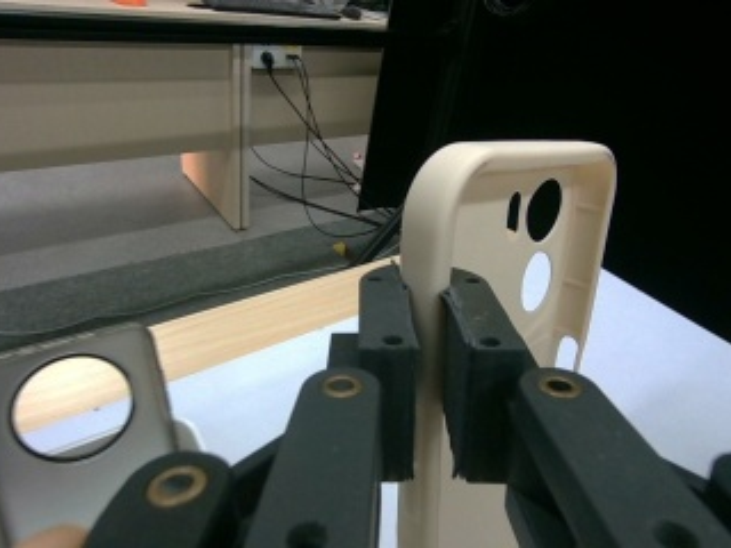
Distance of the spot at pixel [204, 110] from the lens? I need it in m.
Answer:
1.56 meters
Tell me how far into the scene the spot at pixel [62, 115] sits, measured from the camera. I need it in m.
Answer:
1.36 meters
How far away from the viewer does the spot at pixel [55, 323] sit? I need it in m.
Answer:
1.37 meters
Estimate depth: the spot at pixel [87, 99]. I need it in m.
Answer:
1.37 meters
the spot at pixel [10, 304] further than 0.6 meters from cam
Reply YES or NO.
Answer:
YES
